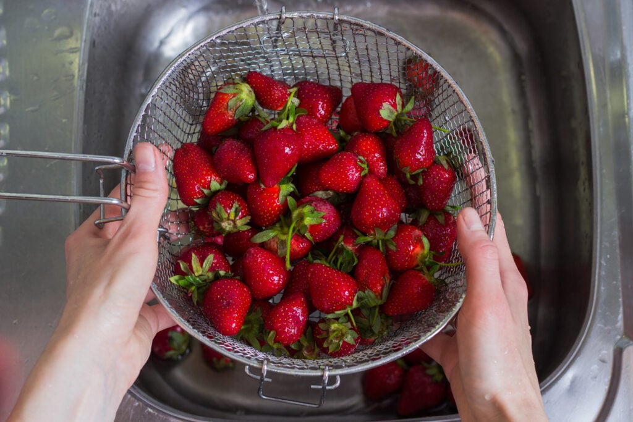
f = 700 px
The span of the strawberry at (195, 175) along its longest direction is 4.0 centimeters.
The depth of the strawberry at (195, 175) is 45.6 centimeters.
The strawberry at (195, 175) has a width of 2.7 centimeters.
